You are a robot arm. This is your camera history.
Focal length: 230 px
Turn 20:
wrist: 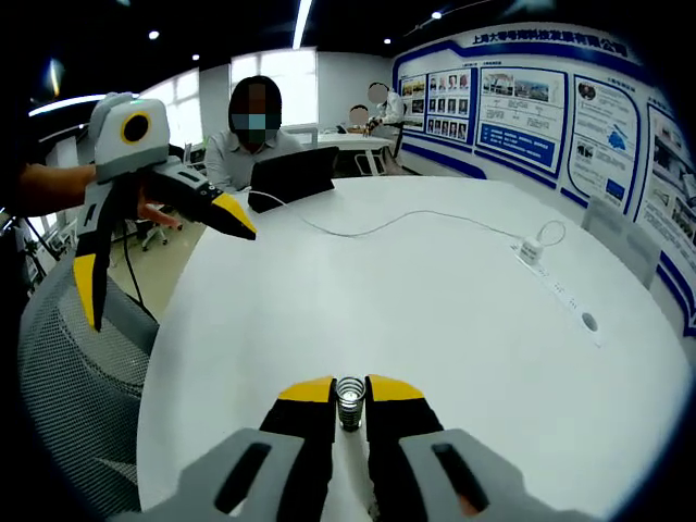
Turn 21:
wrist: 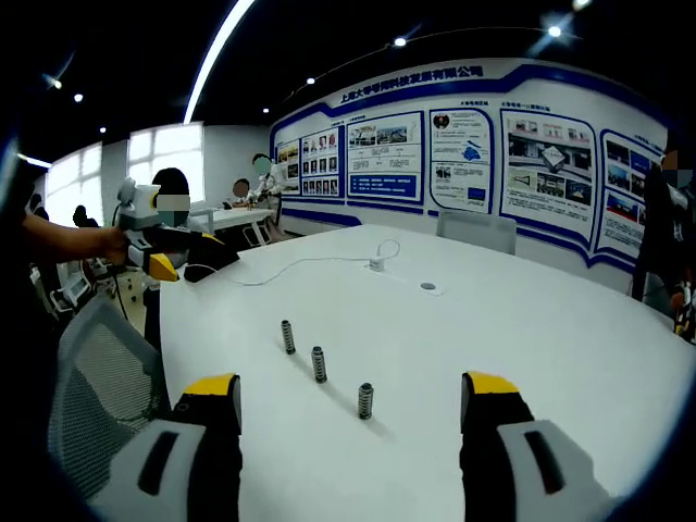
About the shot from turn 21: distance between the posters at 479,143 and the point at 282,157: 3630 mm
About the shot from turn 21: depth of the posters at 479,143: 1647 mm
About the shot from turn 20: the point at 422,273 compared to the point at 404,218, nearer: The point at 422,273
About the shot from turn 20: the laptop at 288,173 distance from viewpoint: 472 mm
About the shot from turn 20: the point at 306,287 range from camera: 280 mm
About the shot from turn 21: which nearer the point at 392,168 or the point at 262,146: The point at 392,168
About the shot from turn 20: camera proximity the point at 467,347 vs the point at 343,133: The point at 467,347
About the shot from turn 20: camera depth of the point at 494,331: 217 mm
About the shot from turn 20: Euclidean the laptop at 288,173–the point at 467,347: 477 mm
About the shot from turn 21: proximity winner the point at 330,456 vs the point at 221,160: The point at 330,456
